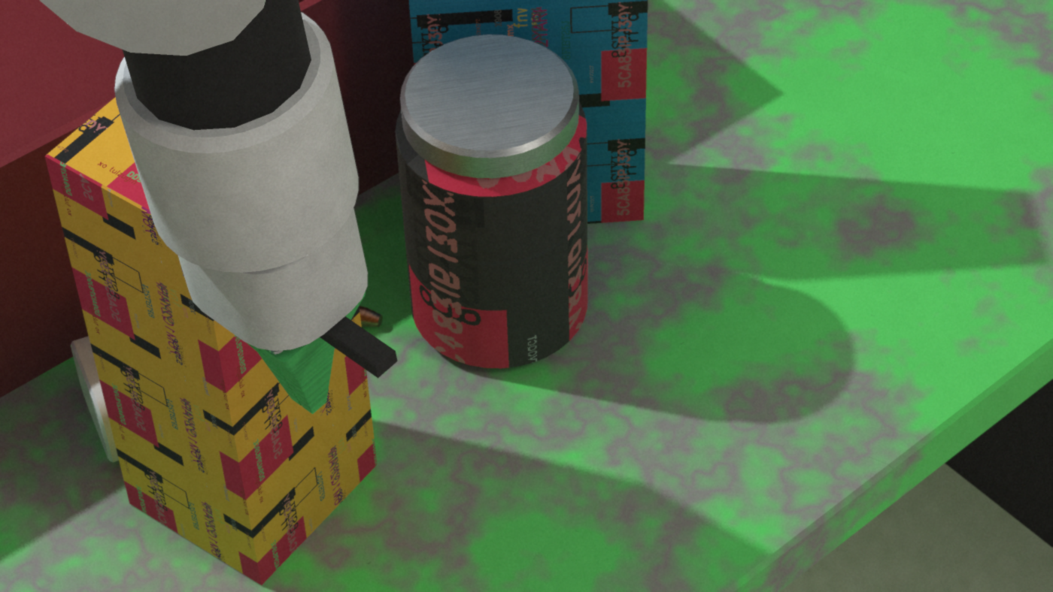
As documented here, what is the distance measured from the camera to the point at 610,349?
3.326 feet

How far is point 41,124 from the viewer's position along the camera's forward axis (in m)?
1.11

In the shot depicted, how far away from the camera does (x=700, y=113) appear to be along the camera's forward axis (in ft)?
3.64

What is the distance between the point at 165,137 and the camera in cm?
64.9

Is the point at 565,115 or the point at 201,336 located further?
the point at 565,115

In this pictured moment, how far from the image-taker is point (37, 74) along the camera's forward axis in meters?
1.13

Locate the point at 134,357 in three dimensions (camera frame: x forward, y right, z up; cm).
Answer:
(87.5, -14.3, -2.2)

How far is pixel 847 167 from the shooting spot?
1.08 metres

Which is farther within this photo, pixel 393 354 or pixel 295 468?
pixel 295 468

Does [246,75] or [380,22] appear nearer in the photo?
[246,75]

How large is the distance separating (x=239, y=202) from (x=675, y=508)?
34.6 centimetres

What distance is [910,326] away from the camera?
3.342 ft

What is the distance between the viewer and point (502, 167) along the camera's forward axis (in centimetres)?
91.7

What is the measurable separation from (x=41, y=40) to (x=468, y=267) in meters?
0.30

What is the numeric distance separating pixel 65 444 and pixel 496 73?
23.6cm

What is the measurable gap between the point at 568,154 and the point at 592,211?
12.3cm

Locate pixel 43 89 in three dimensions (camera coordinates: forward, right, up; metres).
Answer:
(1.126, -0.227, 0.097)
